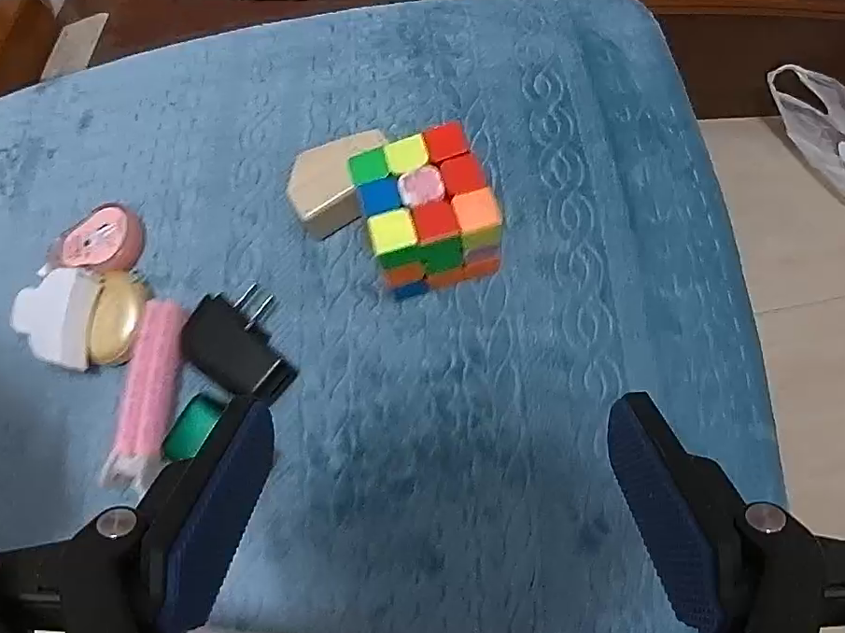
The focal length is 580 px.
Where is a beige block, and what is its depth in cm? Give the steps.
Position in the image: (327, 189)
Endpoints: (311, 234), (344, 135)
Size in pixels = sqrt((344 - 311)^2 + (234 - 135)^2) = 104 px
Actual size: about 5.5 cm
Distance from the camera = focal length * actual size / size in pixels = 580 * 5.5 / 104 = 30.7 cm
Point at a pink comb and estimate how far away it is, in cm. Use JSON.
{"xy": [149, 386], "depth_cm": 25.2}
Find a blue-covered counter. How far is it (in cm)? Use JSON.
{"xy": [528, 386], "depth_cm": 25.5}
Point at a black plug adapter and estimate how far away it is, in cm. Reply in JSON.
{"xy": [233, 348], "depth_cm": 25.4}
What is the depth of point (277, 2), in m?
0.835
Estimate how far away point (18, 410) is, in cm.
27.2
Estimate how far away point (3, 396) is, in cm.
27.7
